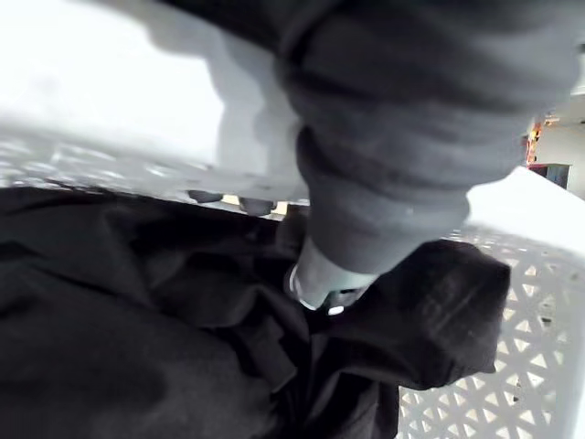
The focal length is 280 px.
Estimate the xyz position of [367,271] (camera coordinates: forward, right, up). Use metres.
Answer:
(0.075, 0.019, -0.011)

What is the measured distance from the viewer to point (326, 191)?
60mm

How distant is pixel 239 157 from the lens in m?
0.063

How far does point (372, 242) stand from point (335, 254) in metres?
0.011

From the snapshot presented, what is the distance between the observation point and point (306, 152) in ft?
0.198

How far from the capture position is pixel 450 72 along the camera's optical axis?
0.130ft

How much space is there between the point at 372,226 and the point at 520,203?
0.231 feet

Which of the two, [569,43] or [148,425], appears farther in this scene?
[148,425]

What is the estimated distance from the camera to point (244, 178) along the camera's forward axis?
7.1cm

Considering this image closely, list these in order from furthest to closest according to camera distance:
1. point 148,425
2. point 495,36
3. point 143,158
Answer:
point 148,425 → point 143,158 → point 495,36

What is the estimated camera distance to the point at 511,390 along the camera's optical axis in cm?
15.4

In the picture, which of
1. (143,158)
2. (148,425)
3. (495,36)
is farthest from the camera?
(148,425)

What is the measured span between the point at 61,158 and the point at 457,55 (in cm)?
9.3

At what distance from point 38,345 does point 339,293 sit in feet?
0.452

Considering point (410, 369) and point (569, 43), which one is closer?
point (569, 43)

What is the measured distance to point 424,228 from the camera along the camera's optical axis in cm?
6.4

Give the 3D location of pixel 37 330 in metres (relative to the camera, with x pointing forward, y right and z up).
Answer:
(0.123, -0.118, -0.046)

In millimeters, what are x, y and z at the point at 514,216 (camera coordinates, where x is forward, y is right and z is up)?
(97, 77, 5)

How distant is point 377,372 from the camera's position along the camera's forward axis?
0.136 m

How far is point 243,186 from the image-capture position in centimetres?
8.2

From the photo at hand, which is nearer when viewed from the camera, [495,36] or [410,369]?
[495,36]

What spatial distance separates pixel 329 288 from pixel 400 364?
77 millimetres
